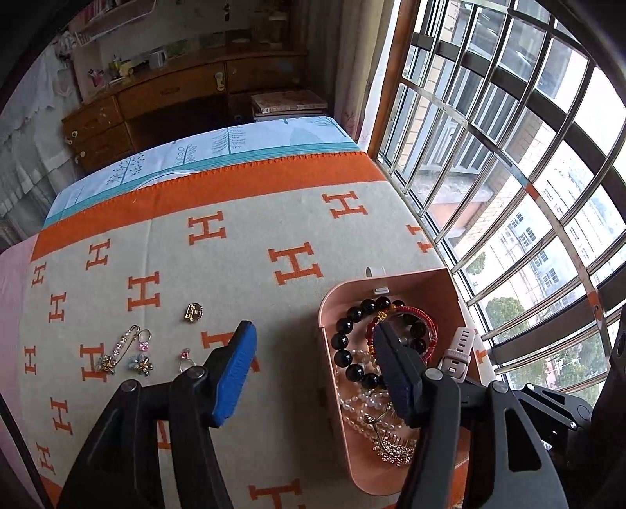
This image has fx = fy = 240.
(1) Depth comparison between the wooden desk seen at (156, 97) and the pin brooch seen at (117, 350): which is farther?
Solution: wooden desk
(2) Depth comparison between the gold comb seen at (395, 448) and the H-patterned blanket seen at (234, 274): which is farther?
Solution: H-patterned blanket
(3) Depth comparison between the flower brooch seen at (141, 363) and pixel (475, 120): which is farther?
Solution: pixel (475, 120)
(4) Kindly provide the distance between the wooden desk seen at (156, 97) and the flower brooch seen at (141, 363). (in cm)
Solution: 105.8
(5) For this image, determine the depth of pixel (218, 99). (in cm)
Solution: 81.3
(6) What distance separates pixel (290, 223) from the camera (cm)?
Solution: 28.0
